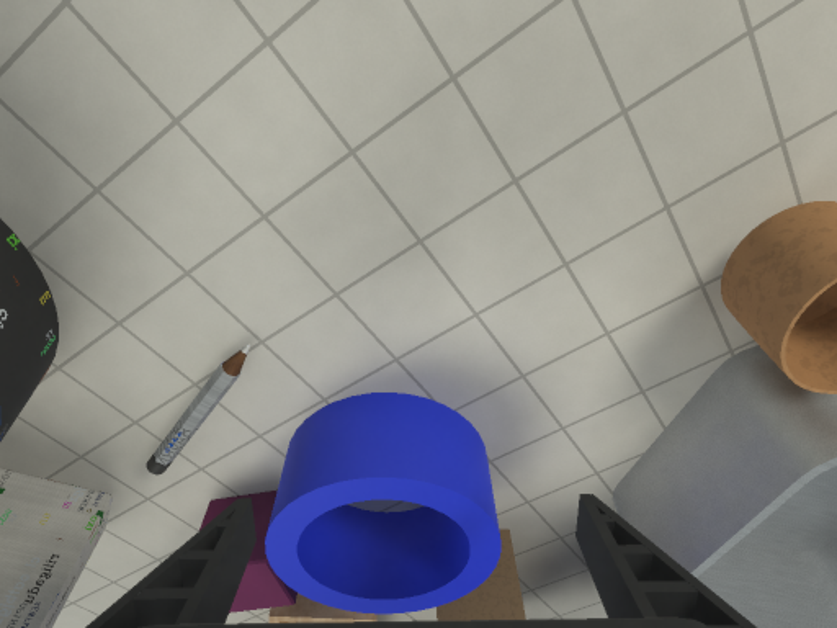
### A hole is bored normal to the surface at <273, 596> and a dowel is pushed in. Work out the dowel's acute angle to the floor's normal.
roughly 0 deg

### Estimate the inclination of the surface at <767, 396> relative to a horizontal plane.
roughly 90 deg

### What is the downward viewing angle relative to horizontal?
roughly 56 deg

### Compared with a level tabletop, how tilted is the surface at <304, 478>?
roughly 90 deg

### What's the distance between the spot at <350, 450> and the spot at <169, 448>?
roughly 95 mm

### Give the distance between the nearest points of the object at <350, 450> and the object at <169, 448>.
roughly 38 mm

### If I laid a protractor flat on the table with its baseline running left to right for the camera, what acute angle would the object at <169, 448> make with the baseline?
roughly 52 deg

